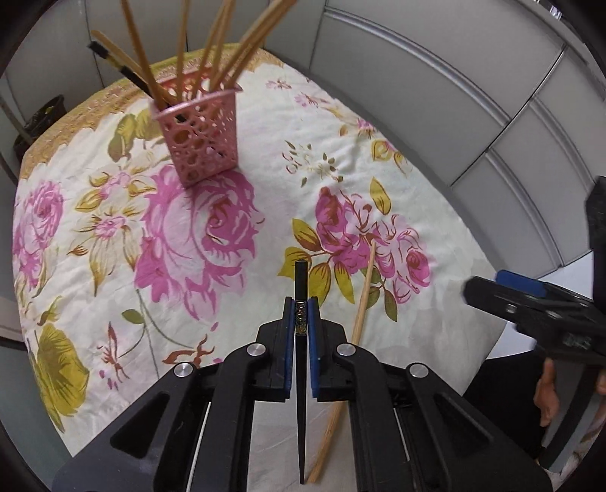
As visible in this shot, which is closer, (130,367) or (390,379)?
(390,379)

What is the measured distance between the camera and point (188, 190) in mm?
223

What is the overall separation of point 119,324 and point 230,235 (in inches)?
5.48

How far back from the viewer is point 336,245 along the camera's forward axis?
22.3 cm

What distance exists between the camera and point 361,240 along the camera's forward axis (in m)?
0.229

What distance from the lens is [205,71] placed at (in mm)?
169

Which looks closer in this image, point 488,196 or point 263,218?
point 263,218

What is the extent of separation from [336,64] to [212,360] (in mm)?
955

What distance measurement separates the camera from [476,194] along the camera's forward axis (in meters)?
0.550

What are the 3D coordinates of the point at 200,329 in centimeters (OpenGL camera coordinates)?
(-8.4, -6.8, -17.1)

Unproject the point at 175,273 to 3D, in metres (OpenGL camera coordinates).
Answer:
(-0.114, -0.023, -0.186)

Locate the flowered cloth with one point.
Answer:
[189,227]

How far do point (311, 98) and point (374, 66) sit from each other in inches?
19.16

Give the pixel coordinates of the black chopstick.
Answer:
(301, 333)

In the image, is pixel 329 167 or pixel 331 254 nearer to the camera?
pixel 331 254

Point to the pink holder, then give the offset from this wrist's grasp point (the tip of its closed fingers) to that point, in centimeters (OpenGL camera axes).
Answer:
(199,133), offset (-9.1, 13.5, -4.3)

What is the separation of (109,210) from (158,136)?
121mm

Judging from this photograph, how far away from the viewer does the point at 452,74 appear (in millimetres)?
395

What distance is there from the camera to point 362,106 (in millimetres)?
726

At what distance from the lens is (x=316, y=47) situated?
2.215 ft
